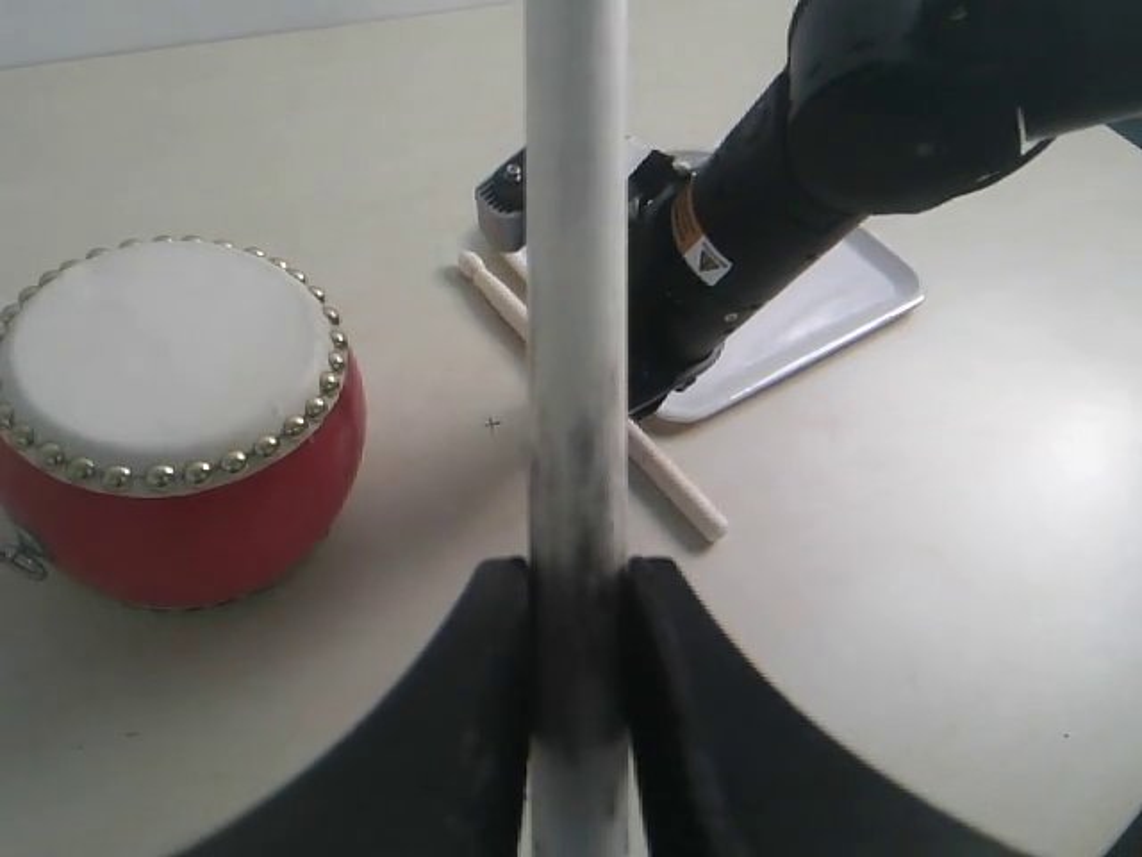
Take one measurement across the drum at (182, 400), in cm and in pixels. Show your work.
Physical size ≈ 14.4 cm
Edges: (182, 240), (182, 607)
Size in the image = 607 - 240 = 367 px
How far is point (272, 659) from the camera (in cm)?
35.9
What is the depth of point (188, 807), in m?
0.320
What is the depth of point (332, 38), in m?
0.671
